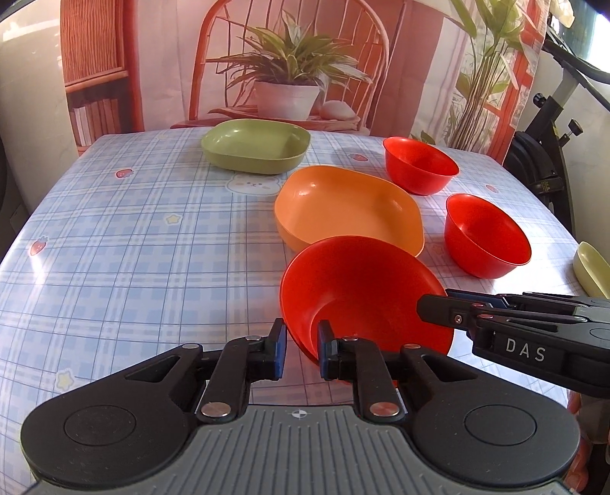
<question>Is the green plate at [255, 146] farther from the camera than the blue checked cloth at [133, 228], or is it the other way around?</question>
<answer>The green plate sits farther back.</answer>
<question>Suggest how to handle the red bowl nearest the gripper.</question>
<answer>Grip it gently by the rim and keep it level while lifting.</answer>
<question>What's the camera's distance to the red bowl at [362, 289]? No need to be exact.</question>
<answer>It's 21 cm away.</answer>
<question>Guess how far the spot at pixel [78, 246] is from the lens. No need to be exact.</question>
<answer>Around 23 cm.</answer>
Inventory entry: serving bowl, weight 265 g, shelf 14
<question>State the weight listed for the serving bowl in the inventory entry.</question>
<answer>The serving bowl's listed weight is 265 g.</answer>
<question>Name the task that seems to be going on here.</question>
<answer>Picking up or sorting dishes</answer>
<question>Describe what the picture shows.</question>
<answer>Black grippers reach over a table with a blue checked cloth, where red bowls and orange and green dishes sit in front of a printed backdrop.</answer>
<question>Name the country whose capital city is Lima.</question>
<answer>Peru</answer>
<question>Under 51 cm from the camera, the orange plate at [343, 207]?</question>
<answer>Yes.</answer>
